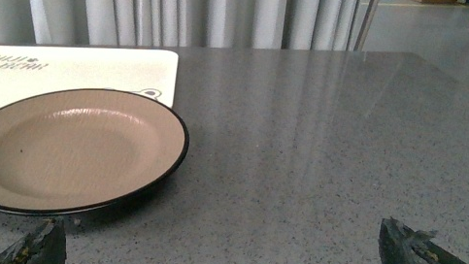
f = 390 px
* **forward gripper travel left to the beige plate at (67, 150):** 28.0 cm
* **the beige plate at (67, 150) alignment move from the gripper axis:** 13.3 cm left; 14.7 cm down
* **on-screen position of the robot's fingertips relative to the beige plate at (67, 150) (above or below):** below
